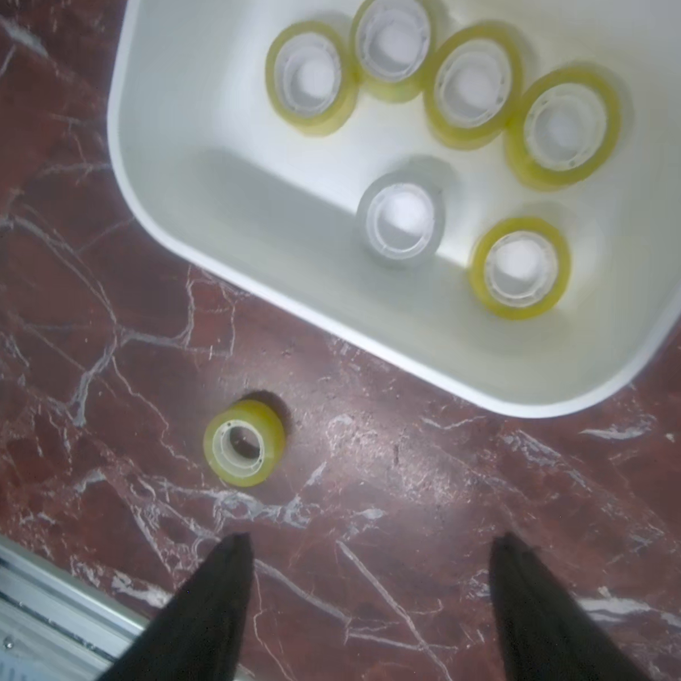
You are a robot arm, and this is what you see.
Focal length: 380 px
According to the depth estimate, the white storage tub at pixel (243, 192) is 22.0 cm from the camera.
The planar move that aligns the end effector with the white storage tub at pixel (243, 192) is 7.4 cm to the left and 5.8 cm up.
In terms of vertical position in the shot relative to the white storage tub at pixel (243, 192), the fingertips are further down.
